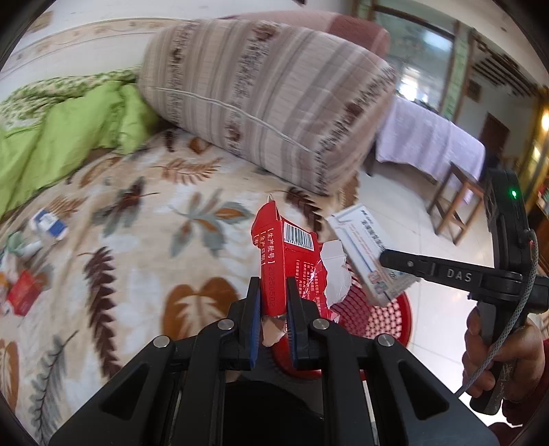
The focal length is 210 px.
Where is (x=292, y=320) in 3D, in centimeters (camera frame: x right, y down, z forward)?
(0.8, 3.8, 8.3)

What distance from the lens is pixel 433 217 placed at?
1.346 meters

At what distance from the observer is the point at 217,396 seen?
1.79 inches

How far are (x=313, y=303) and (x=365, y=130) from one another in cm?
33.6

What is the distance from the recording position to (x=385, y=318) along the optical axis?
256 mm

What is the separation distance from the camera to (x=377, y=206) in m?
1.312

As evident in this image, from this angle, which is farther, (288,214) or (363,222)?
(288,214)

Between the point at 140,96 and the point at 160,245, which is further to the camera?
the point at 140,96

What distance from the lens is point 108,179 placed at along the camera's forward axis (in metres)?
0.356

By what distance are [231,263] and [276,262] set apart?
17.5 cm

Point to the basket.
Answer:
(377, 316)

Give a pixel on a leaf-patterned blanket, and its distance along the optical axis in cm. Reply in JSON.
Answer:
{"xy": [154, 240], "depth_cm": 27.9}

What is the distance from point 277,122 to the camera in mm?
371

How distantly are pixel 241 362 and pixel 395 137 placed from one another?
1853mm

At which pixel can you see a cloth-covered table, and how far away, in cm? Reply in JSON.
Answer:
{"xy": [429, 144], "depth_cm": 126.1}

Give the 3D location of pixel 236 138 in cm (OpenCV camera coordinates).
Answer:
(-8.8, -21.7, 47.2)

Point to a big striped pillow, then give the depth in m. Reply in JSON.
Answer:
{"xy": [268, 103], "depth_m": 0.366}

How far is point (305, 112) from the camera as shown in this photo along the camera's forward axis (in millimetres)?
332

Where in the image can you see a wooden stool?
(456, 206)

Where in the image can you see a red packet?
[26, 288]

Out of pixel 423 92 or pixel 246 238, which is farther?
pixel 423 92

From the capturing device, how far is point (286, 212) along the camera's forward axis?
380mm

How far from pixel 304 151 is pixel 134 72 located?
74.4 cm
